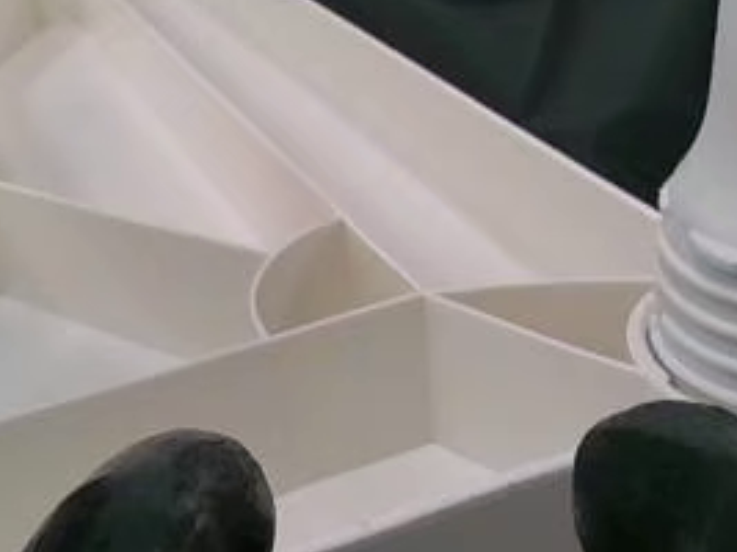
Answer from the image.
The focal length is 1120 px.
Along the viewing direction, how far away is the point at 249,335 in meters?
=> 0.218
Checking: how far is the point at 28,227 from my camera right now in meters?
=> 0.250
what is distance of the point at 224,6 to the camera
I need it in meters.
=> 0.418
